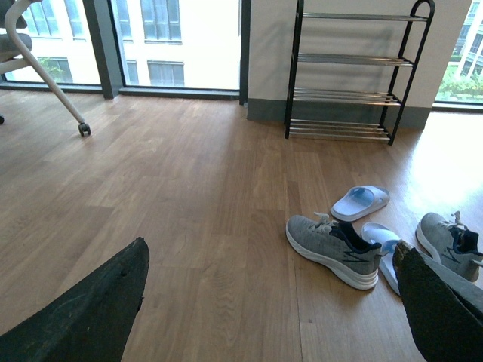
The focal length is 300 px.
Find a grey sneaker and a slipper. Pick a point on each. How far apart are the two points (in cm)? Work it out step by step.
Grey sneaker: at (327, 243), depth ≈ 72.0 cm
Slipper: at (363, 200), depth ≈ 91.0 cm
Offset in the image plane ≈ 18.7 cm
Depth offset = 91.0 − 72.0 = 19.0 cm
Straight-line distance = √(offset in the image plane² + depth offset²) = √(18.7² + 19.0²) = 26.7 cm
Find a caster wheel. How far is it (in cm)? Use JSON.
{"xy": [84, 127], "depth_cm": 137.6}
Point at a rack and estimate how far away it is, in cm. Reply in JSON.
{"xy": [296, 126], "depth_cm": 151.3}
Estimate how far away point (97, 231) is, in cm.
82.3
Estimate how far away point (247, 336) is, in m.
0.584
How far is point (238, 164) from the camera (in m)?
1.167
